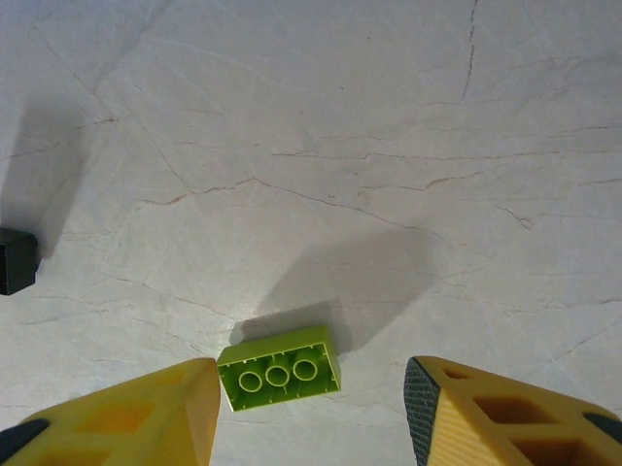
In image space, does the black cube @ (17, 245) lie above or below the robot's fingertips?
above

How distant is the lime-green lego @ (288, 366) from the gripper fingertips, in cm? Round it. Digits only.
12

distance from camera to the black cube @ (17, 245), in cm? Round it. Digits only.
21

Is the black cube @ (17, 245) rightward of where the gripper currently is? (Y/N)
N

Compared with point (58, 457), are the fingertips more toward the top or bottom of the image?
top

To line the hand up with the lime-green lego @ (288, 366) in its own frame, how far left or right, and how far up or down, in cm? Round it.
1 left; 9 down

